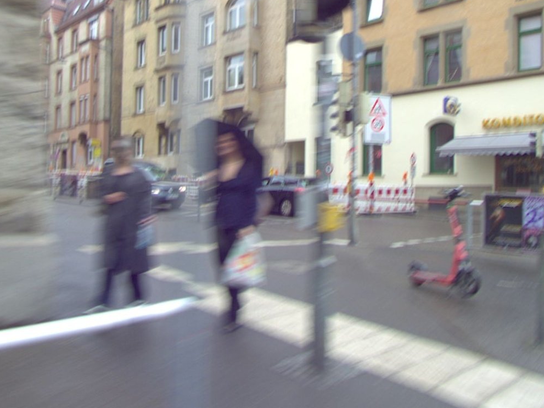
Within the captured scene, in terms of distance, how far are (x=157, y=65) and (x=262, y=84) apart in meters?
10.3

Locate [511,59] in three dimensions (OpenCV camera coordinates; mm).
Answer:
(9127, -5371, 21720)

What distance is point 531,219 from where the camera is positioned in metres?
9.05

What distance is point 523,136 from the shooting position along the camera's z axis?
2061 centimetres

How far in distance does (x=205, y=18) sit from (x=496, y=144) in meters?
20.2

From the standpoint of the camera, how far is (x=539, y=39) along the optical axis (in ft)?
70.0

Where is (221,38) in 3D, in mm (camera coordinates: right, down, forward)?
(-181, -570, 1912)

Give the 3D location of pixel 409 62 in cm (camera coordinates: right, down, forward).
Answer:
(607, -608, 2480)

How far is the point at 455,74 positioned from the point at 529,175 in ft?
20.2

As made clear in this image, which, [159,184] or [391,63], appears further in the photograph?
[391,63]

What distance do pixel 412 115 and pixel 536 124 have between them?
200 inches

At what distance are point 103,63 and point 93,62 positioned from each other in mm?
1220

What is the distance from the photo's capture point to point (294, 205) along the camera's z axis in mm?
18196

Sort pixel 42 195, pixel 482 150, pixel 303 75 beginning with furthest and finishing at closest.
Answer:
pixel 303 75 → pixel 482 150 → pixel 42 195

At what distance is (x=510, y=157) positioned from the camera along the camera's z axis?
21.9 meters

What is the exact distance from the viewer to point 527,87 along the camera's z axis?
21.3 meters

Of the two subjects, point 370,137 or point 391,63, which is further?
point 391,63

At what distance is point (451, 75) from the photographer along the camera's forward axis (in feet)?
92.0

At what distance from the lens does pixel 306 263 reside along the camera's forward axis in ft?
27.6

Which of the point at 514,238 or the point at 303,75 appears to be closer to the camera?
the point at 514,238

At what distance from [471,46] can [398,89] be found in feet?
11.5

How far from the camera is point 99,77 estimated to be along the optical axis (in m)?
45.7

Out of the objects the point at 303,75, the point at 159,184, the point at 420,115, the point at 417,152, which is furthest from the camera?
the point at 303,75
